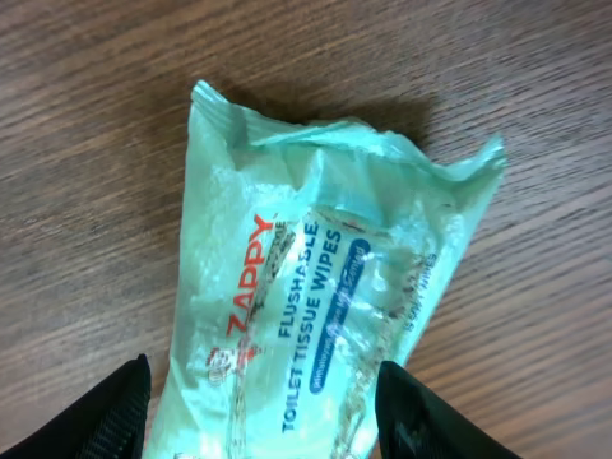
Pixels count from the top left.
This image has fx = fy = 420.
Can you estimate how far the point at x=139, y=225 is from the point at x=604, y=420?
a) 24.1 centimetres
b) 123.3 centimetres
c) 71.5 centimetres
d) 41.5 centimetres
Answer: a) 24.1 centimetres
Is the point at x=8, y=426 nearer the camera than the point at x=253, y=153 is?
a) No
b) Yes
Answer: a) No
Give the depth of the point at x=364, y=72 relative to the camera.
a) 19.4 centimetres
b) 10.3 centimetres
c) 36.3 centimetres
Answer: b) 10.3 centimetres
